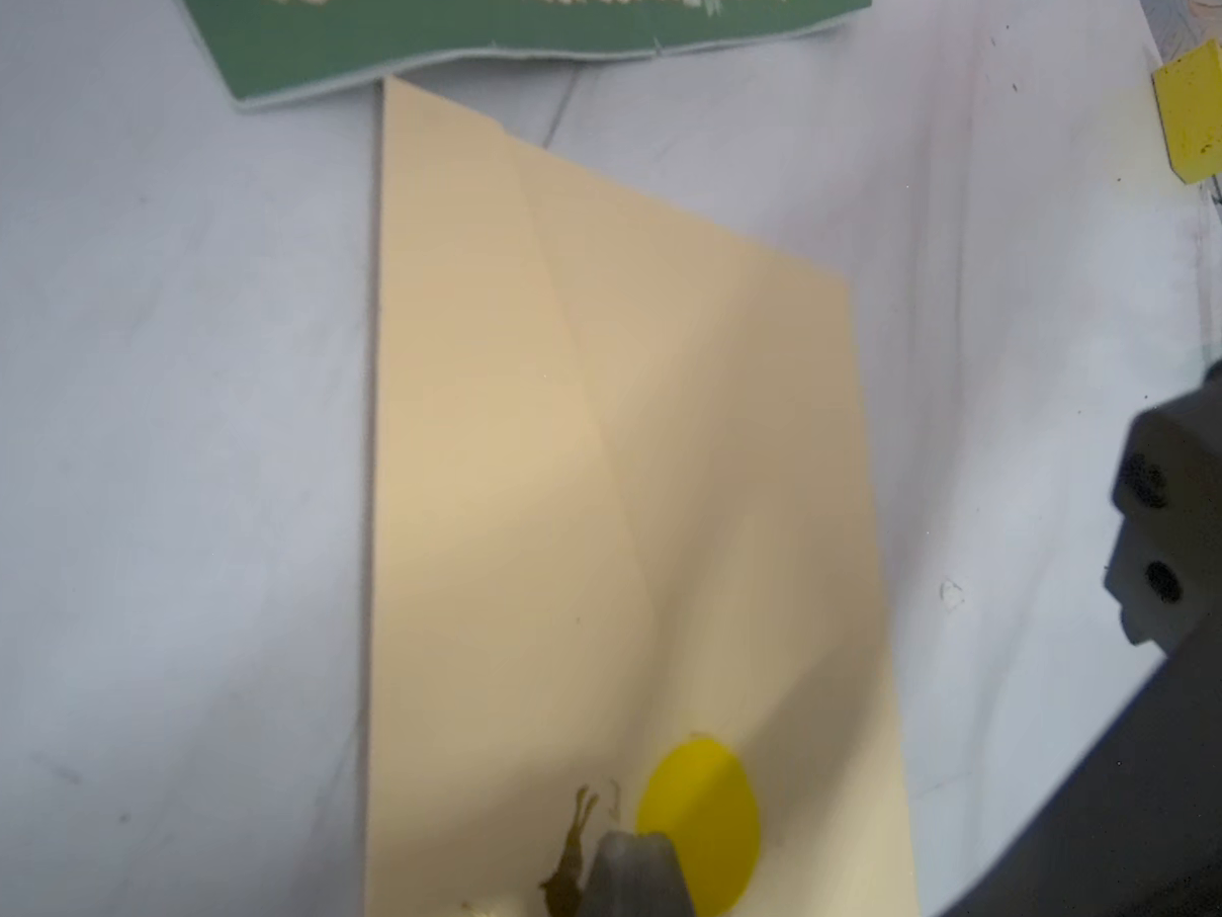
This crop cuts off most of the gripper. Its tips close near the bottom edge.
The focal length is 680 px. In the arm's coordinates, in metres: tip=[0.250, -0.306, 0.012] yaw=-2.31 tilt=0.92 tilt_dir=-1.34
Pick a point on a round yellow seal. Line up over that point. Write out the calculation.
Round yellow seal: pixel (698, 823)
Where the gripper would land: (641, 876)
Offset right in the image ~ 0.012 m
Offset up in the image ~ 0.005 m
Image right, in the arm's axes = (cos(yaw), sin(yaw)) = (cos(-2.31), sin(-2.31)) = (-0.674, -0.739)
Image up, in the arm's axes = (-sin(yaw), cos(yaw)) = (0.739, -0.674)
Move = offset right * image right + offset up * image up = 0.012 * (-0.674, -0.739) + 0.005 * (0.739, -0.674) = (-0.004, -0.012) m
Goal = tip + move = (0.250, -0.306) + (-0.004, -0.012) = (0.246, -0.318) m
Distance to move = sqrt((-0.004)**2 + (-0.012)**2) = 0.013 m
Already lined up (within 0.02 m)? 0.013 < 0.02, so yes
